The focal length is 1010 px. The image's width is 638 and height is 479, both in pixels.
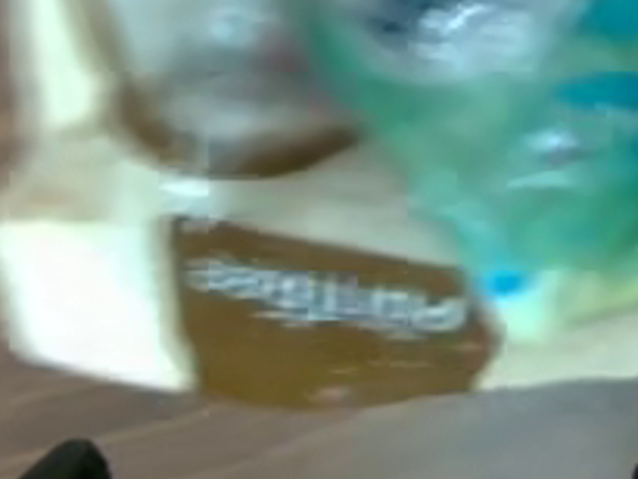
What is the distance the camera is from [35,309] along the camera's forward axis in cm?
23.6

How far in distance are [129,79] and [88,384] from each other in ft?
0.318

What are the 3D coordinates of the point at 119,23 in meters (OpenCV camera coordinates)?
(-0.039, -0.043, 0.198)

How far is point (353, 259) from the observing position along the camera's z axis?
195 millimetres

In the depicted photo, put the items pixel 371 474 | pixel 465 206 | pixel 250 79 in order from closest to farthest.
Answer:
1. pixel 465 206
2. pixel 250 79
3. pixel 371 474

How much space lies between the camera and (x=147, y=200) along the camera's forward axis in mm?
202

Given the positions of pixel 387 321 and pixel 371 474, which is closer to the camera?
pixel 387 321

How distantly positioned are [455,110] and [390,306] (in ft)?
0.217

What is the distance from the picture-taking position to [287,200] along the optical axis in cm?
19.3

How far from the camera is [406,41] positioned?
0.139 m

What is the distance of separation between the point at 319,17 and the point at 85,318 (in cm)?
11.2

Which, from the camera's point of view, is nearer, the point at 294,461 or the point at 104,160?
the point at 104,160

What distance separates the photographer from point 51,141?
220 mm

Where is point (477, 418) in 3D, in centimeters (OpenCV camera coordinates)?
(4.1, 4.5, 26.1)

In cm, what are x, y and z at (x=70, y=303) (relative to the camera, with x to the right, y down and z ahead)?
(-5.4, 1.3, 23.0)

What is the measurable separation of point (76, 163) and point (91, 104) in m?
0.014

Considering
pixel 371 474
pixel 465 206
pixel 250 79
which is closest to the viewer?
pixel 465 206

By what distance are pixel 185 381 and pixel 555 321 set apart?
0.315ft

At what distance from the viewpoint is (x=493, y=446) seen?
26.5cm

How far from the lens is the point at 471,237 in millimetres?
159

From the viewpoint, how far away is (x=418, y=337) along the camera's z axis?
208 mm

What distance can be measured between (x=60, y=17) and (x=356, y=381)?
9.7cm

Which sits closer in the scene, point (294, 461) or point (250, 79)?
point (250, 79)
